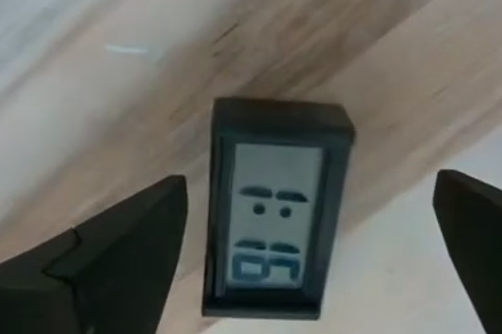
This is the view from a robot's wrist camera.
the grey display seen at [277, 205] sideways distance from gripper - 0.4 inches left.
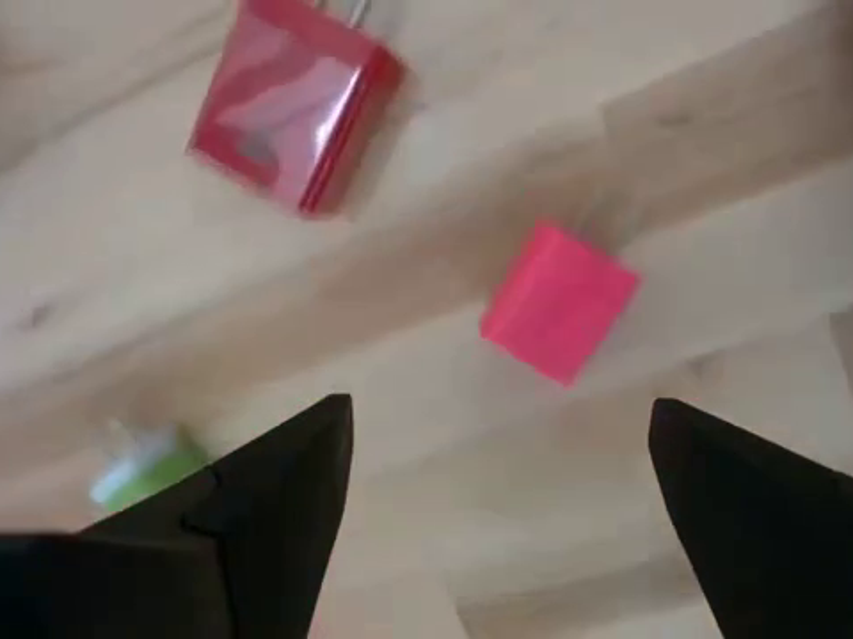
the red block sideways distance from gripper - 0.8 inches right.
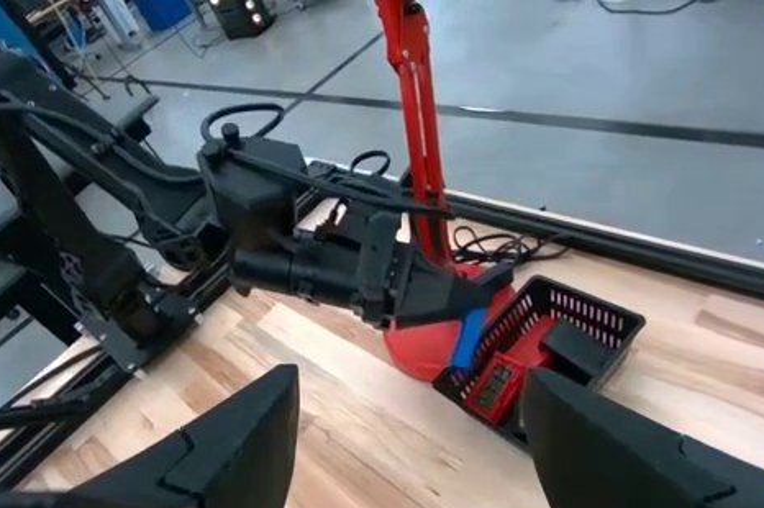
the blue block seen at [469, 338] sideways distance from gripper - 3.0 inches right.
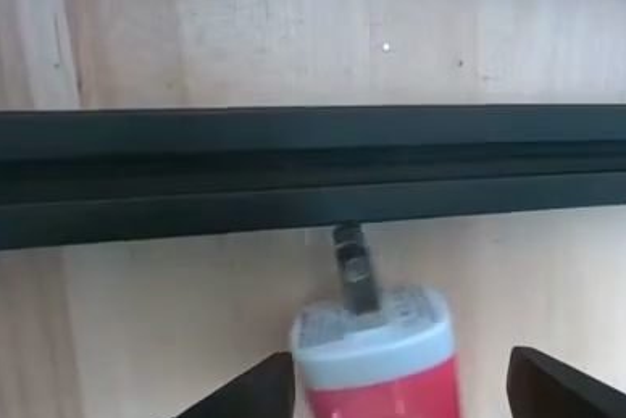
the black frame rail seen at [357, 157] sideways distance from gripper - 0.4 inches left.
